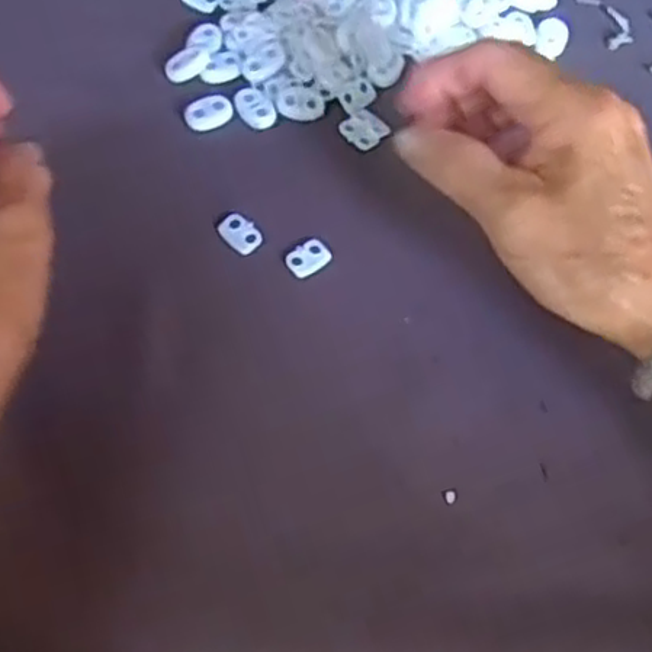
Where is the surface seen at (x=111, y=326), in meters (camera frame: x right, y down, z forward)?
(-0.087, 0.000, 0.372)

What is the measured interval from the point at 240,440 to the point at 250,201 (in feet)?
0.36

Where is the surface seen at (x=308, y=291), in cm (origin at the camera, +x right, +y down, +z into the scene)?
(-0.7, -1.5, 39.3)

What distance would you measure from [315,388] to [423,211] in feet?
0.32

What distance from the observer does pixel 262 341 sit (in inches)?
15.04

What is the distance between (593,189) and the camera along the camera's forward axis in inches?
12.94

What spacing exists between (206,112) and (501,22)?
15.7 cm

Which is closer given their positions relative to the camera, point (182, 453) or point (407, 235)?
point (182, 453)

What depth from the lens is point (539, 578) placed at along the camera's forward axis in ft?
1.15

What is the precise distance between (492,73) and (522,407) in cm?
12.9

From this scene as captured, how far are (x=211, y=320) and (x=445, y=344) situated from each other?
3.78 inches

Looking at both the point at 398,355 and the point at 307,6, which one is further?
the point at 307,6

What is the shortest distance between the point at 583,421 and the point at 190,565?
0.16 m

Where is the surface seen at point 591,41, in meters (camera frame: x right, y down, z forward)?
(0.134, -0.144, 0.480)

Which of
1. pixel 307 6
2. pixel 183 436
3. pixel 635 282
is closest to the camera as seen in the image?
pixel 635 282

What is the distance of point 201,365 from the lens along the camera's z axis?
1.226 feet

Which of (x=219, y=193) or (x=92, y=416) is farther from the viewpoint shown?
(x=219, y=193)

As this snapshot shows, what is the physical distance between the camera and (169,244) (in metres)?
0.40

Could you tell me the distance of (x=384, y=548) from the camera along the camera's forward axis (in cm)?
35.1

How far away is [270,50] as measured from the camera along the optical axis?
443mm

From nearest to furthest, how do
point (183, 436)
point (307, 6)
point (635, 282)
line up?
point (635, 282) < point (183, 436) < point (307, 6)

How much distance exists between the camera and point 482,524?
35.7cm

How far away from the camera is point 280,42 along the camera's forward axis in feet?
1.46
